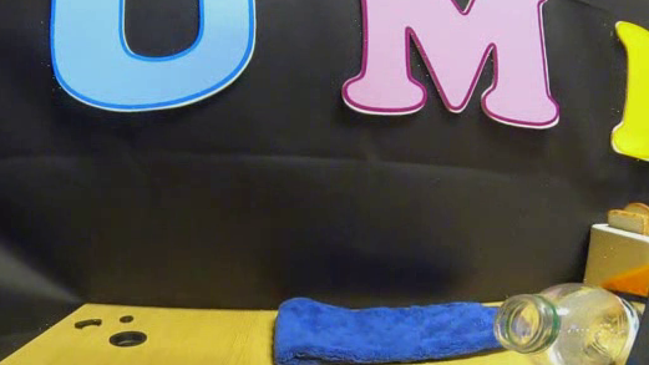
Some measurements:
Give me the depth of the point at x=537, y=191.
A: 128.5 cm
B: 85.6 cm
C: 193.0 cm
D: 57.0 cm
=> D: 57.0 cm
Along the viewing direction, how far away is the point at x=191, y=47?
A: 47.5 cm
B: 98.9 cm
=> A: 47.5 cm
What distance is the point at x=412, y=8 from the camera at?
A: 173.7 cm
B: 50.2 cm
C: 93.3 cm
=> B: 50.2 cm
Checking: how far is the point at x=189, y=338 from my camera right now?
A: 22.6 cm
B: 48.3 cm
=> B: 48.3 cm
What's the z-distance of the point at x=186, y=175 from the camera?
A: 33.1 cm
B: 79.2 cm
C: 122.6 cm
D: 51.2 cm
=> D: 51.2 cm
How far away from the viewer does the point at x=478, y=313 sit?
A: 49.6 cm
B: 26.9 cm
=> A: 49.6 cm
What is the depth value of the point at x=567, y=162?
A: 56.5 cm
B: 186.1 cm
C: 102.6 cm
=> A: 56.5 cm
